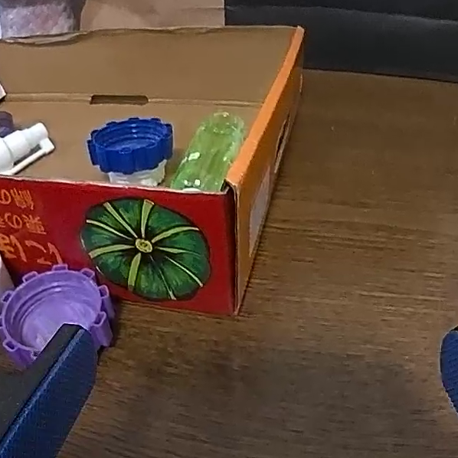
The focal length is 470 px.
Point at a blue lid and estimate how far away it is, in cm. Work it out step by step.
Position in the image: (129, 142)
Edges: (88, 154), (173, 138)
Size in pixels = sqrt((173 - 88)^2 + (154 - 138)^2) = 86 px
Actual size ≈ 5.2 cm
Distance = focal length * actual size / size in pixels = 470 * 5.2 / 86 = 28.4 cm
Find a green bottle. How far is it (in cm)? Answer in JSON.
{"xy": [212, 150], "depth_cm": 27.0}
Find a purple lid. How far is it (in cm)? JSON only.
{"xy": [55, 309], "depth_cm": 19.0}
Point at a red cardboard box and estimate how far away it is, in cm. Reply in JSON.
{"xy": [155, 248], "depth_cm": 18.5}
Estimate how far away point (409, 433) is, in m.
0.16
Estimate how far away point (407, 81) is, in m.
0.44
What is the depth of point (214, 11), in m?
0.49
